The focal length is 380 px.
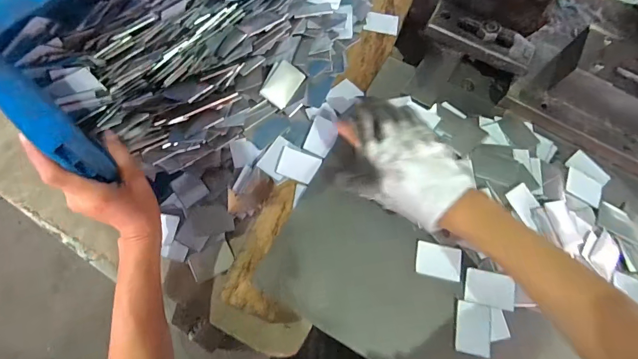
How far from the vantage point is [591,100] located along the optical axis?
0.471 metres

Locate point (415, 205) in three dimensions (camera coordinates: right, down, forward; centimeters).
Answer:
(8.7, 2.3, 35.0)

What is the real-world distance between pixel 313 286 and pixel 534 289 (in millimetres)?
198

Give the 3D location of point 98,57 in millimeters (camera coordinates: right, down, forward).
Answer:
(-229, -126, 376)

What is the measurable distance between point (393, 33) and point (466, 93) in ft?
0.429

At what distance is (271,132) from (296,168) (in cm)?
6.1

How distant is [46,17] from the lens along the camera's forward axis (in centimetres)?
34.9

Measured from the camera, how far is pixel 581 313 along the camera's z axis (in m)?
0.290

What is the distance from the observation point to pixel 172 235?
442 millimetres

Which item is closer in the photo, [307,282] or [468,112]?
[307,282]

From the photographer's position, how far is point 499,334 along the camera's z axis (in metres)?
0.399

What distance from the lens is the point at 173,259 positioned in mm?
432

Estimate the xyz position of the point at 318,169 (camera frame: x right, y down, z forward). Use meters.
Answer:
(-0.002, -0.012, 0.441)

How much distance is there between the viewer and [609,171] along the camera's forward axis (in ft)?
1.597

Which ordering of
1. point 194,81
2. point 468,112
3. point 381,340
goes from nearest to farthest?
point 381,340 → point 194,81 → point 468,112

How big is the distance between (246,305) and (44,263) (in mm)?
952

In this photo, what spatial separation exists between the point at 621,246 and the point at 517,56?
0.249 metres

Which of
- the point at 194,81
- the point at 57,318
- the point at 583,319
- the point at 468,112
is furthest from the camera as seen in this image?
the point at 57,318

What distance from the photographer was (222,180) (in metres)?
0.464

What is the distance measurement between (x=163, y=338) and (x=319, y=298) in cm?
15.9

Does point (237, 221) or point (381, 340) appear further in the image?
point (237, 221)

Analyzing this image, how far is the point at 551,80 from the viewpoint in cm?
48.3

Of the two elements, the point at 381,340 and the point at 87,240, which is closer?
the point at 381,340
